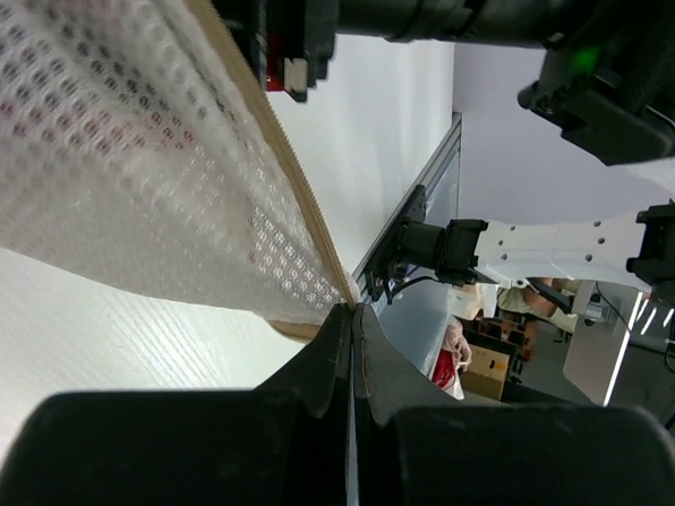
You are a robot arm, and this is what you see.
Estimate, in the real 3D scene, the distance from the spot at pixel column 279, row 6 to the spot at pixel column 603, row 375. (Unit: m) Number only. 1.176
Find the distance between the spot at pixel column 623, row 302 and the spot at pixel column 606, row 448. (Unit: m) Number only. 1.182
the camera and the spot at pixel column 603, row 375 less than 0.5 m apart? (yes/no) No.
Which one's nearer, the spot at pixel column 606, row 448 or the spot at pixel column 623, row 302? spot at pixel column 606, row 448
